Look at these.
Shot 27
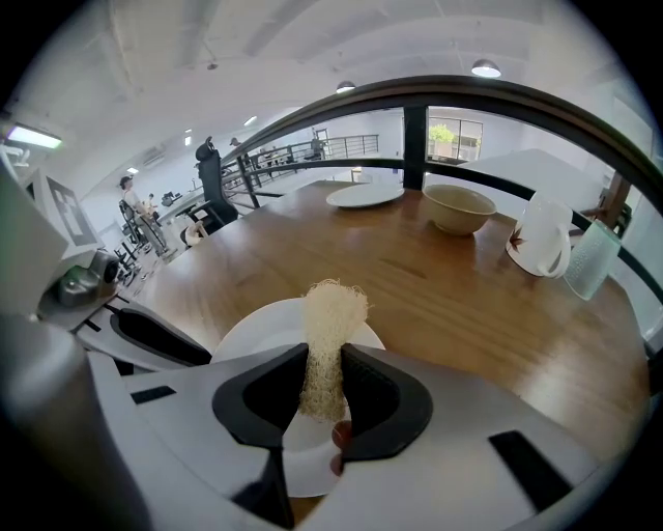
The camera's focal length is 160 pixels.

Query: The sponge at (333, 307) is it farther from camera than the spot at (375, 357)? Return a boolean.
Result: true
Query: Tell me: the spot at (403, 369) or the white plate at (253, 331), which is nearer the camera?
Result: Looks like the spot at (403, 369).
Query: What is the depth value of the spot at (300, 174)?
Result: Estimated at 3739 mm.
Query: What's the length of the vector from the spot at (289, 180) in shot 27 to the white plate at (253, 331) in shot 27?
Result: approx 4258 mm
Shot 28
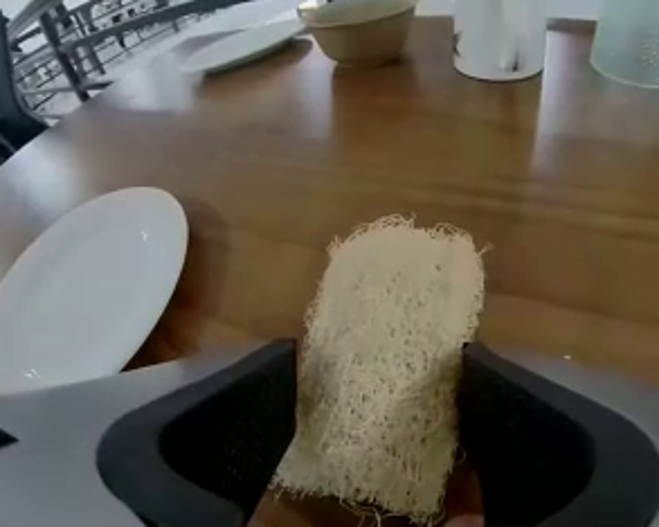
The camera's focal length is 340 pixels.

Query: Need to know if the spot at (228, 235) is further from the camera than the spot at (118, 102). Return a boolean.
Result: false
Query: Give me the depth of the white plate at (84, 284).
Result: It's 188 mm away.
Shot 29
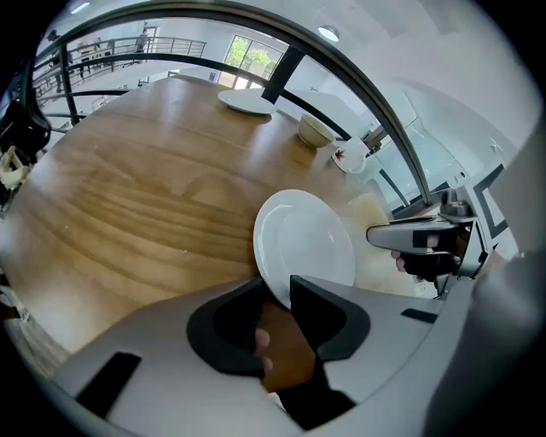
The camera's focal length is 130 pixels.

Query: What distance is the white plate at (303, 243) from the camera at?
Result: It's roughly 149 mm from the lens.
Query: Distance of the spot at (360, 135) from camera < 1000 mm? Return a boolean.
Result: false
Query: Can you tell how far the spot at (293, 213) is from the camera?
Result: The spot at (293, 213) sits about 161 mm away.
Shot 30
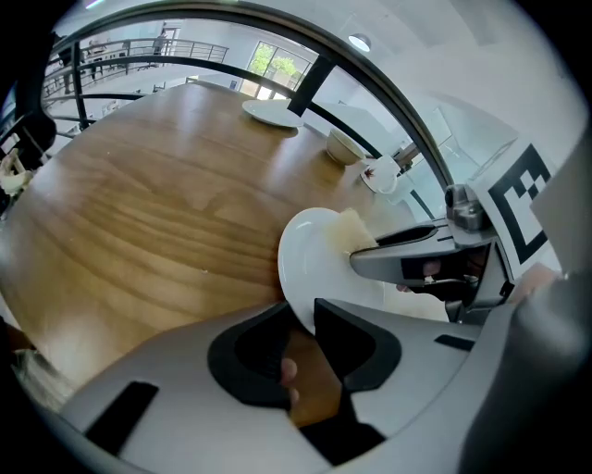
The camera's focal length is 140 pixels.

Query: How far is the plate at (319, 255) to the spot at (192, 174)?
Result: About 159 mm, straight-line.
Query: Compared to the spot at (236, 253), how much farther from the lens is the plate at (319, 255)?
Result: About 38 mm.
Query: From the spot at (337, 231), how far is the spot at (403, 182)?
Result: It's about 394 mm.
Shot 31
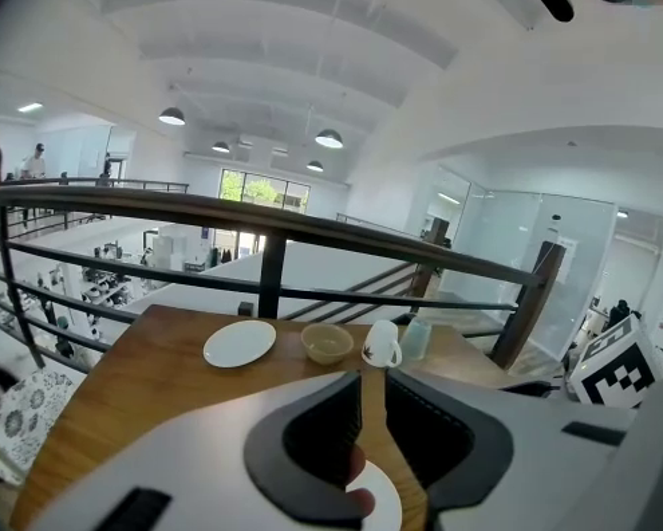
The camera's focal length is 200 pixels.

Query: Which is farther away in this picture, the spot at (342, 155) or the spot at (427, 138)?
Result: The spot at (342, 155) sits farther back.
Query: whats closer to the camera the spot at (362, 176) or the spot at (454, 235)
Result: Pretty sure it's the spot at (454, 235).
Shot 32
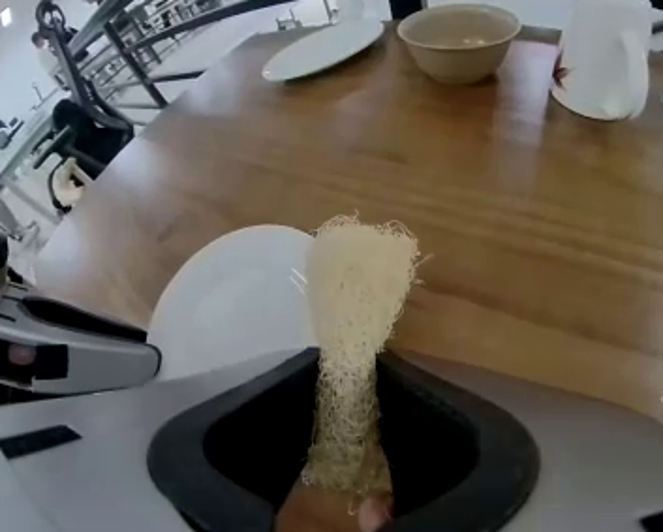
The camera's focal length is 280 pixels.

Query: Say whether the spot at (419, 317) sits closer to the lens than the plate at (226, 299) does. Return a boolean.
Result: true
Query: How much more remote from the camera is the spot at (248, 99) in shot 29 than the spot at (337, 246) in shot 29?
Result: By about 94 mm.
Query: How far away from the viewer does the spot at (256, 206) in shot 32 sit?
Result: About 230 mm.
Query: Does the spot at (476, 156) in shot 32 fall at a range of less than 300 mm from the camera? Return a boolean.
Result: true
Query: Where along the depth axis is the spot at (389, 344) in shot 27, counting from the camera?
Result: The spot at (389, 344) in shot 27 sits about 116 mm away.
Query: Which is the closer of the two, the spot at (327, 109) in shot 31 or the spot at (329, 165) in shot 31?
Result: I'd say the spot at (327, 109) in shot 31.
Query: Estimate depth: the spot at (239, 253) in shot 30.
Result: 111 mm or so.
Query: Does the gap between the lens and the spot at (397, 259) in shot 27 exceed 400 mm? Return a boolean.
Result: false
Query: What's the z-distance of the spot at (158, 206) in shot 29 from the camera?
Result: Approximately 92 mm.
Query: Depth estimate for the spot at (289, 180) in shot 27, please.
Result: 3612 mm or so.
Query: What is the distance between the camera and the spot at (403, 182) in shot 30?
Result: 368 mm, roughly.
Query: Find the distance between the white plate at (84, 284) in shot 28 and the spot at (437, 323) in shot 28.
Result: Looks like 196 mm.
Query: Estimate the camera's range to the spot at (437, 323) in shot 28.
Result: About 97 mm from the camera.
